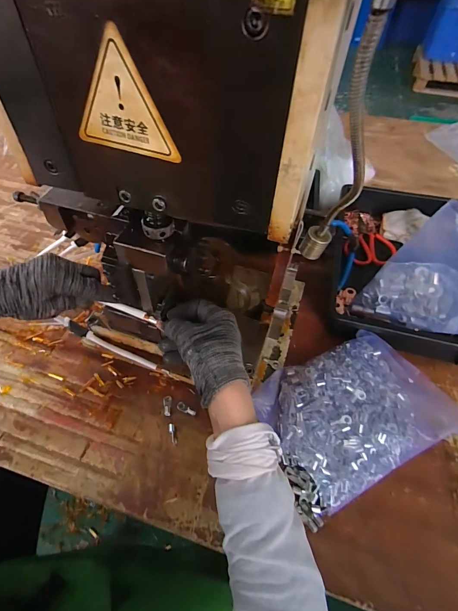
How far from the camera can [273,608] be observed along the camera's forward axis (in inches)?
8.55

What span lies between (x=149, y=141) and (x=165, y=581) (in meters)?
0.632

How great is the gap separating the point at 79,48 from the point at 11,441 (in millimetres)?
446

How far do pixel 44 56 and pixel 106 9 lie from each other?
0.060 meters

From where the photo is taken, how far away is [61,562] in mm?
469

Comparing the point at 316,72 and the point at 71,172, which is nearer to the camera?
the point at 316,72

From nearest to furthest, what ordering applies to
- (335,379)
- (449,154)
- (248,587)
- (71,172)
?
1. (248,587)
2. (71,172)
3. (335,379)
4. (449,154)

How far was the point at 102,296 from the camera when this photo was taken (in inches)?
13.95

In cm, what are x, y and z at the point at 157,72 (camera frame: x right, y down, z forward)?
(-4.2, -13.4, 18.5)

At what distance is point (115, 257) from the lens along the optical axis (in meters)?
0.316

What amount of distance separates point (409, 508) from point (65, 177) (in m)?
0.509

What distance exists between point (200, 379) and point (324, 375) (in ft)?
0.713

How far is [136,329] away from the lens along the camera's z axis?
410 millimetres

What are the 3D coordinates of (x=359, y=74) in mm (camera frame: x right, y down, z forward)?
(66, -118, 173)

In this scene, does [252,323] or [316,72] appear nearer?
[316,72]

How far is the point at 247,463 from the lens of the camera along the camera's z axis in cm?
25.7

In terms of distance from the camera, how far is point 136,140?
0.220 m

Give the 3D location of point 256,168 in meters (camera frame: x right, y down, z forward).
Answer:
(0.017, -0.088, 0.212)

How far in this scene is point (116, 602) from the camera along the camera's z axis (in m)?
0.483

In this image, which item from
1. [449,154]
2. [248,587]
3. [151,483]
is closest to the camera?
[248,587]

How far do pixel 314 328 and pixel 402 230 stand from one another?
0.302 metres

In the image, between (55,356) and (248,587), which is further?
(55,356)

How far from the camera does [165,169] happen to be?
230mm
